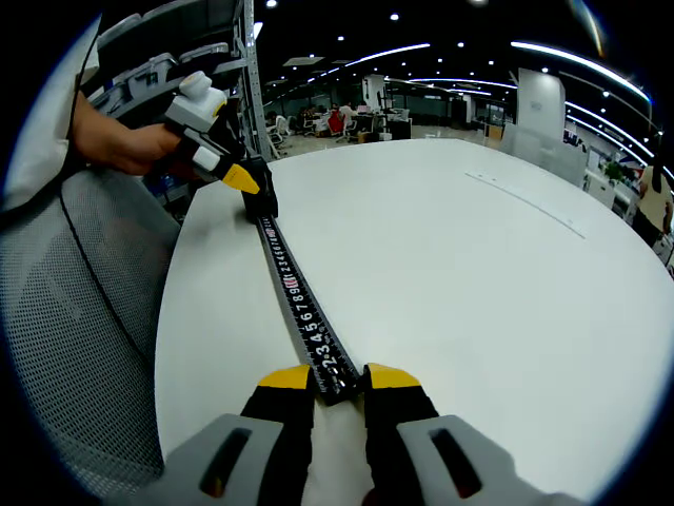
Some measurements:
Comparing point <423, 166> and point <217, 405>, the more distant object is point <423, 166>.
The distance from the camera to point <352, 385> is 10.5 centimeters.
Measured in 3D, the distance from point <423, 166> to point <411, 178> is 11.1 centimeters.
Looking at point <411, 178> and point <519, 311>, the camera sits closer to point <519, 311>.
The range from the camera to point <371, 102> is 480.0 centimeters.
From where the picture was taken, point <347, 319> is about 16.0 centimeters away.
